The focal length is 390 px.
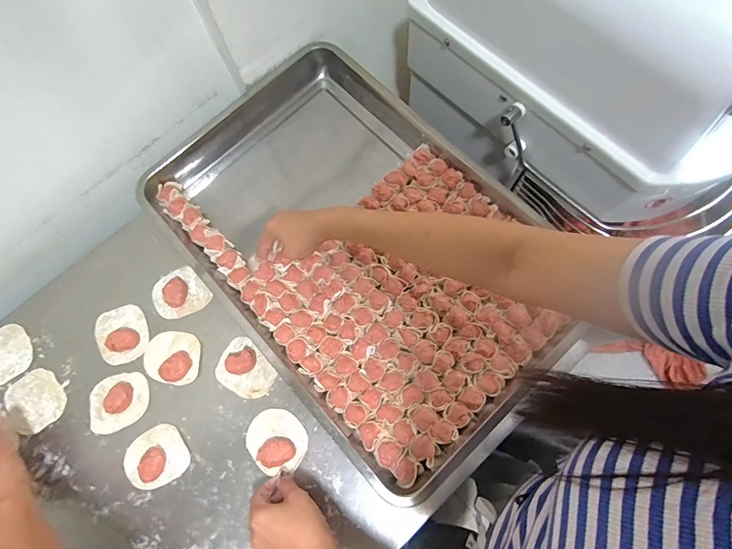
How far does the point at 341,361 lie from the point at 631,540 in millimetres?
355

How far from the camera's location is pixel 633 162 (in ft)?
1.655

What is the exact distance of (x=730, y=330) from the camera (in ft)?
0.661

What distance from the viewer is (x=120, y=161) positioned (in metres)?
0.592

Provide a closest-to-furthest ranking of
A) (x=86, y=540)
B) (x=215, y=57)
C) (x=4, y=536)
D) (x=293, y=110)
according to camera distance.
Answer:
(x=4, y=536), (x=86, y=540), (x=215, y=57), (x=293, y=110)

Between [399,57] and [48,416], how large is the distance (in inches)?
33.91

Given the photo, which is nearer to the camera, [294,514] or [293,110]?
[294,514]

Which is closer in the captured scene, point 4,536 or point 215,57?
point 4,536

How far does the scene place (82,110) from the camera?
0.533 meters

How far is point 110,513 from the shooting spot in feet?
1.627

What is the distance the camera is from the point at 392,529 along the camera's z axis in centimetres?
47.8

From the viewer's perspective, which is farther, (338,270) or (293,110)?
(293,110)

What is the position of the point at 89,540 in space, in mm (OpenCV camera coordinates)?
(-348, 335, 488)

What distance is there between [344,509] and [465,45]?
2.193ft

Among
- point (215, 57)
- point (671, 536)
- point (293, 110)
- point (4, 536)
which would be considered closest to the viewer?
point (671, 536)

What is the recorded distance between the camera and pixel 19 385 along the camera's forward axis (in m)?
0.552

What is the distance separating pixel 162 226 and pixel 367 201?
11.77 inches

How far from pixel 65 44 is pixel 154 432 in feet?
1.671

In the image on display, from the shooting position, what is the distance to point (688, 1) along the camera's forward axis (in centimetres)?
65.6

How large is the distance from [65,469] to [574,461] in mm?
613

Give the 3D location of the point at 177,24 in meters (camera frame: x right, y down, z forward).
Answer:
(-0.255, -0.338, 0.525)

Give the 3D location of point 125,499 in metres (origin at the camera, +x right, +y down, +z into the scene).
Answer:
(-0.309, 0.290, 0.499)

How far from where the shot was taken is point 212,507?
0.491 meters
